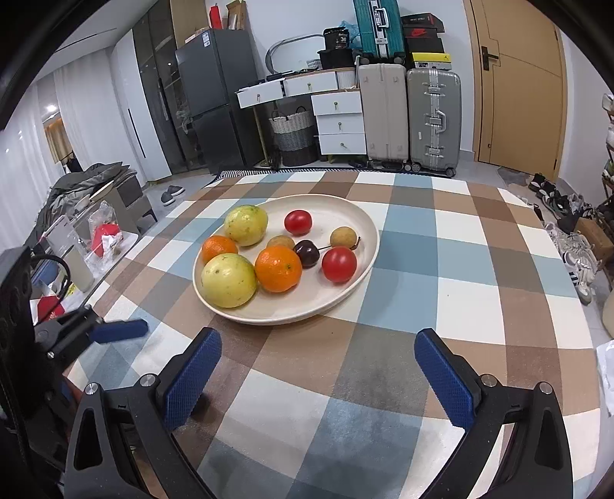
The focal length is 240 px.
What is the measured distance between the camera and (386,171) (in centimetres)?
147.4

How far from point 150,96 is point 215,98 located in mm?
1242

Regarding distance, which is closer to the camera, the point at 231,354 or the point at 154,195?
the point at 231,354

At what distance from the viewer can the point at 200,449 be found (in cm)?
11.6

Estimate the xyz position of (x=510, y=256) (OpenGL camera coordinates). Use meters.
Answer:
(0.221, 0.010, -0.204)

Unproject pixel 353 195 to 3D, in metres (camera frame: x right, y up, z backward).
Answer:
(0.052, 0.105, -0.340)

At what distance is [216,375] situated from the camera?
0.163 m

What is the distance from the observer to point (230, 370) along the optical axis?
0.543 feet

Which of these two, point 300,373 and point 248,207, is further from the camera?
point 248,207

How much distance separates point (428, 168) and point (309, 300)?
1.542 metres

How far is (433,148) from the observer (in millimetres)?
1249

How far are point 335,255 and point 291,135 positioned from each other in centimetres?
169.3

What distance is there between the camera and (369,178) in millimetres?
379

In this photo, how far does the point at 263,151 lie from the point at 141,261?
1.900 meters

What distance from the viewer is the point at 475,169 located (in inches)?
56.71

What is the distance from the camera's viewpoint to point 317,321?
192mm

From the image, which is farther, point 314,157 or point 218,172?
point 218,172
